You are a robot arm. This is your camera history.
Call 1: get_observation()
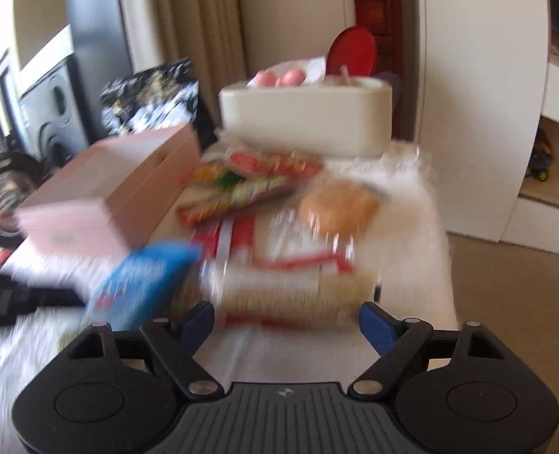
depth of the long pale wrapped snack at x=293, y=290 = 7 inches
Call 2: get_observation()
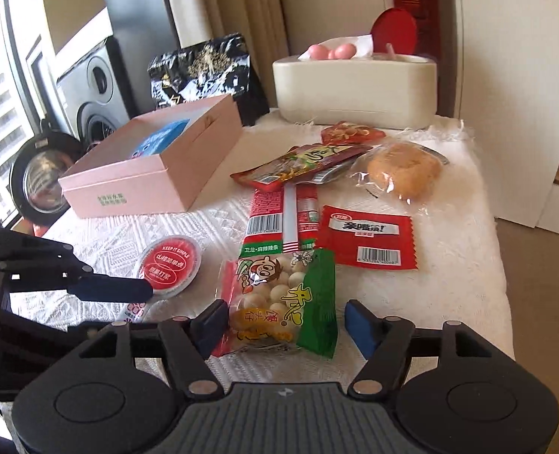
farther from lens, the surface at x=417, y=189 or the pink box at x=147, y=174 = the pink box at x=147, y=174
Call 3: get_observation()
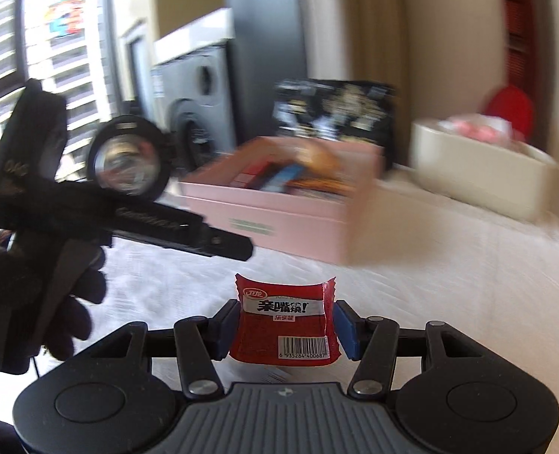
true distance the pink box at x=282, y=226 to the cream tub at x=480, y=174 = 11 inches
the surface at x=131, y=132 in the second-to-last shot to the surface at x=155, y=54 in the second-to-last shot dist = 14 inches
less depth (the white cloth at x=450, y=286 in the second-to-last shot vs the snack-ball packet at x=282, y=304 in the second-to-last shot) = the snack-ball packet
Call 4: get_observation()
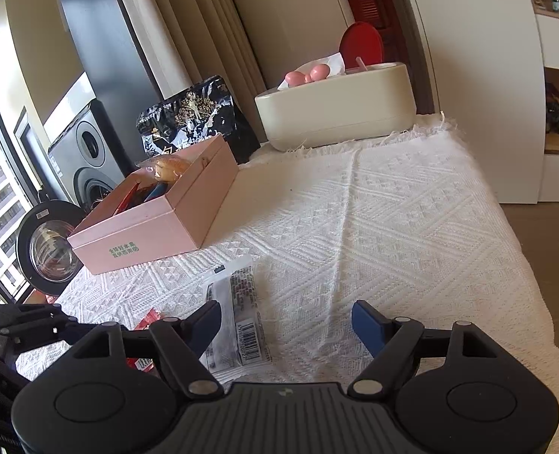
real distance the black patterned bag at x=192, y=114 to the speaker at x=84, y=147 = 27 inches
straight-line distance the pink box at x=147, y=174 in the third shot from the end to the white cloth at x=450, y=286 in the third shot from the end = 11 inches
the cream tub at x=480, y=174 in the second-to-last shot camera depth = 12 inches
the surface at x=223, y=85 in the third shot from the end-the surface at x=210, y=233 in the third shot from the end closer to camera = the surface at x=210, y=233 in the third shot from the end
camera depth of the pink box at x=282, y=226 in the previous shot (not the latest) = 11 inches
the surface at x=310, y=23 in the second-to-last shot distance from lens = 19 inches
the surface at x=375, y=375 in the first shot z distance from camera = 2 inches
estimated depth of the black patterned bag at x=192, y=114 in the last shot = 18 inches
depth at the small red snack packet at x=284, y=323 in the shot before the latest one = 5 inches
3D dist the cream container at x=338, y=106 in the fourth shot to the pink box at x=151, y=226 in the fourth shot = 11 inches
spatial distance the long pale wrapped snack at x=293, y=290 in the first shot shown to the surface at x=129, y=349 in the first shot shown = 4 inches
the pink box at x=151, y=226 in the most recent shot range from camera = 10 inches
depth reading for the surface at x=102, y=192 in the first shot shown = 14 inches
